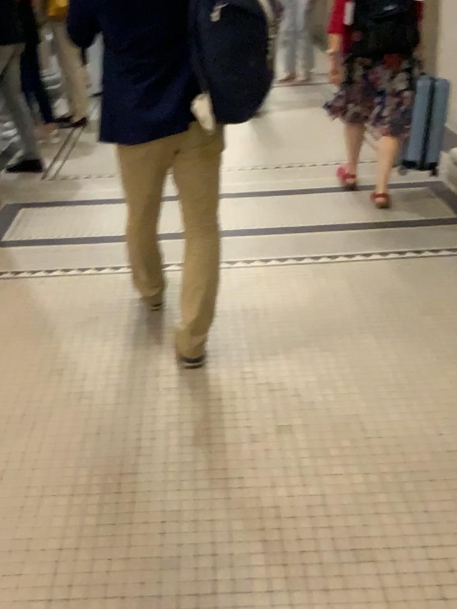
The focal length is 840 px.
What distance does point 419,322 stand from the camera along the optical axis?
10.9ft

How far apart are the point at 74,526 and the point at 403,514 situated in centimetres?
88

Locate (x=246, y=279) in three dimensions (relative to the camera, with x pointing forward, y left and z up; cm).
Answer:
(378, -8, 12)

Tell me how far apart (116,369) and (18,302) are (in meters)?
0.83

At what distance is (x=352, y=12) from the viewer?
425cm

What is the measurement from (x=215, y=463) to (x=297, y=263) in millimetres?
1632

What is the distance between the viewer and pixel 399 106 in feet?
14.8

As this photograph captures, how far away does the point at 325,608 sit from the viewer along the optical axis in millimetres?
1965

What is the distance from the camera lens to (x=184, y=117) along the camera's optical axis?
9.20 feet

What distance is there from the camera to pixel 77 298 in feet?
12.0

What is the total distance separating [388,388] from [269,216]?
189cm

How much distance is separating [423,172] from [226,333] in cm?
211

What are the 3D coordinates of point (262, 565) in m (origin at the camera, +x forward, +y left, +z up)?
(2.10, -0.08, -0.64)

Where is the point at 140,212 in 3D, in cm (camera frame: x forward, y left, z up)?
(308, 33, 34)

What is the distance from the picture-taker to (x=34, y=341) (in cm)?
327

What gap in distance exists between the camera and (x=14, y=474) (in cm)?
246

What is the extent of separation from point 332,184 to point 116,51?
8.15 feet

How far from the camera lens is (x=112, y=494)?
2371 mm
